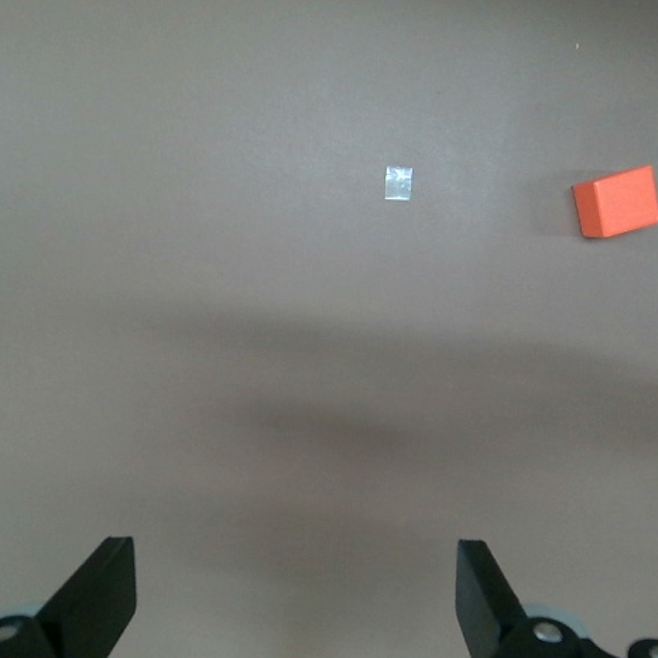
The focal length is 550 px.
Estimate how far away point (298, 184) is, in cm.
51.6
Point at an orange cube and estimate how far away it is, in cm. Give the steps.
Location: (617, 204)
Endpoints: (610, 176), (626, 232)
Apparent span = sqrt((626 - 610)^2 + (232 - 176)^2) = 58 px
Actual span ≈ 5.0 cm
Depth = focal length * actual span / apparent span = 550 * 5.0 / 58 = 47.4 cm
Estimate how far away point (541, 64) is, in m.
0.483
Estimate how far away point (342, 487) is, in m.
0.580
